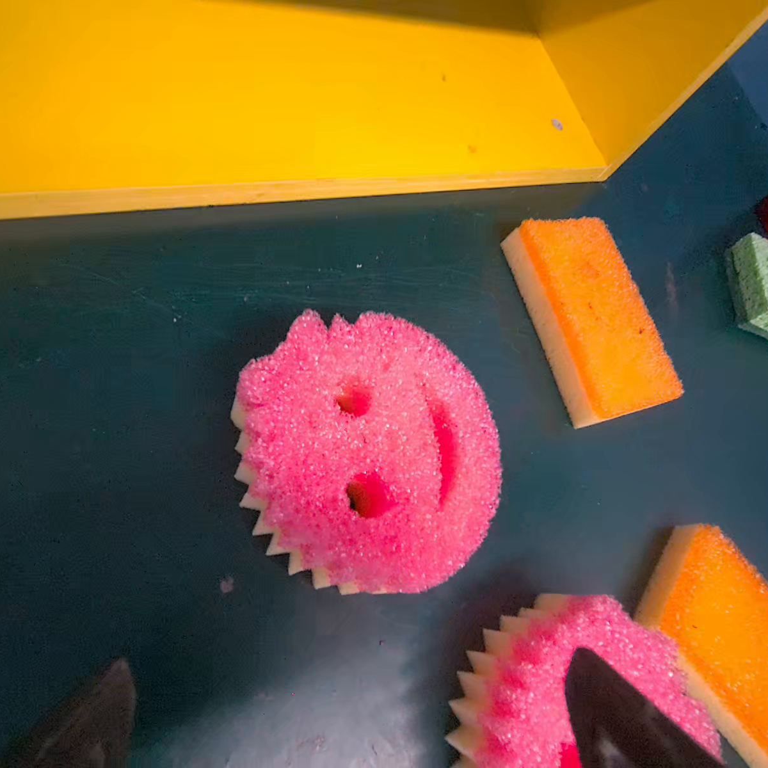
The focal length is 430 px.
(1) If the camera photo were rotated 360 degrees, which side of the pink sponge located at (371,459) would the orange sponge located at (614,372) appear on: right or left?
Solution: right
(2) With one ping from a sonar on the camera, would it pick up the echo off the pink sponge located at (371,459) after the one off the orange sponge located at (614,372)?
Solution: no
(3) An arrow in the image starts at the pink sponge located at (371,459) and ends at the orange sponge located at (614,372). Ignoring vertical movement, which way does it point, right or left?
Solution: right
